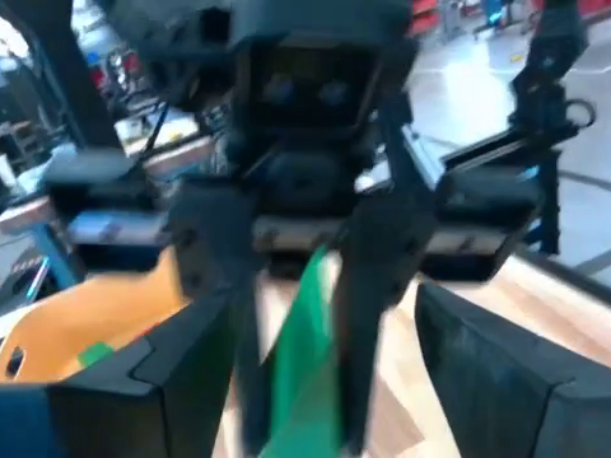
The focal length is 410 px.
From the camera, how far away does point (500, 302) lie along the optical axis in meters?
0.365

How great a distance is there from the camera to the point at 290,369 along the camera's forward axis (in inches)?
4.43

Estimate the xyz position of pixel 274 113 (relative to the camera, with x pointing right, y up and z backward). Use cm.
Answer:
(-1.1, 4.1, -14.6)

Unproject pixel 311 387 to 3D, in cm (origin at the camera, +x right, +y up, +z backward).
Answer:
(0.1, -4.0, -10.5)

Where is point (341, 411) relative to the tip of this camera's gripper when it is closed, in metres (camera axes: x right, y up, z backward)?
(0.003, -0.031, -0.006)

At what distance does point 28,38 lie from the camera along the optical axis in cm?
36.9

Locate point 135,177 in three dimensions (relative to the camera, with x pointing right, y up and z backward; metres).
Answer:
(-0.060, 0.018, -0.145)

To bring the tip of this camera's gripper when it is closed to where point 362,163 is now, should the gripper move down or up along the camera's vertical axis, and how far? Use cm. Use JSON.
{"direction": "up", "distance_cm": 4.5}

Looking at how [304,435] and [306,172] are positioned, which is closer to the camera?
[304,435]

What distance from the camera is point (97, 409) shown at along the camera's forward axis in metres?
0.041

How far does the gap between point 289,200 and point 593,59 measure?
4.942m

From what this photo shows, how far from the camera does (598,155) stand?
7.890ft

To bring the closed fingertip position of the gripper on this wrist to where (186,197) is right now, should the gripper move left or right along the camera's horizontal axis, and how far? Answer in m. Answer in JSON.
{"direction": "left", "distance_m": 0.046}

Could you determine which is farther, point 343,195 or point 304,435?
point 343,195

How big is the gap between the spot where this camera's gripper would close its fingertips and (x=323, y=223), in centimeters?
5.7

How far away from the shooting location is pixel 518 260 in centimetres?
40.9

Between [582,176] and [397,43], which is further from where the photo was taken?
[582,176]

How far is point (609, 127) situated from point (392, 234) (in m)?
3.236

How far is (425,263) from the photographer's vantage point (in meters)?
0.188

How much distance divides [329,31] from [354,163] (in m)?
0.051

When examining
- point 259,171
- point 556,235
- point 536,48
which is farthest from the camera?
point 556,235

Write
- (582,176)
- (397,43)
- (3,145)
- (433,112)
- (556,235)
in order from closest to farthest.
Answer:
(397,43), (556,235), (582,176), (433,112), (3,145)

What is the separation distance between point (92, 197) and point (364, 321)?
4.36 inches

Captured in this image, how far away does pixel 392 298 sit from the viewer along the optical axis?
16.2 cm

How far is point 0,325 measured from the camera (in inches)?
22.80

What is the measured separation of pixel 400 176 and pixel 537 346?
496 millimetres

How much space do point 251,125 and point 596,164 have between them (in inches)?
108.30
